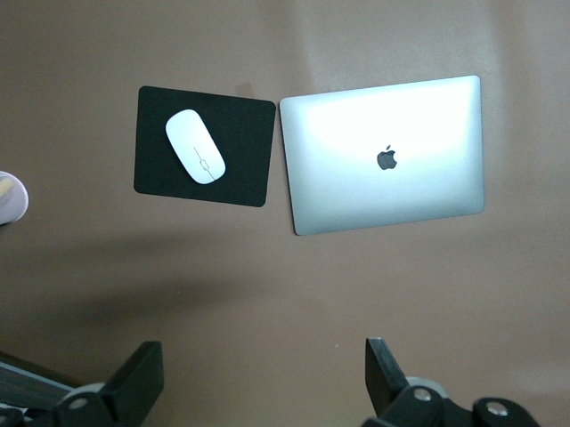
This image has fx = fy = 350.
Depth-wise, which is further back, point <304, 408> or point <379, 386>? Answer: Point <304, 408>.
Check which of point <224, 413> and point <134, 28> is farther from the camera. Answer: Point <224, 413>.
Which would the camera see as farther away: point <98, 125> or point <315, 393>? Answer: Point <315, 393>.
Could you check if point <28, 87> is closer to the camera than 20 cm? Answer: No.
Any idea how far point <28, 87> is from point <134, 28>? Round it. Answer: 18 cm.
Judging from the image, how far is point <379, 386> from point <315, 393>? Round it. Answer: 53 cm.
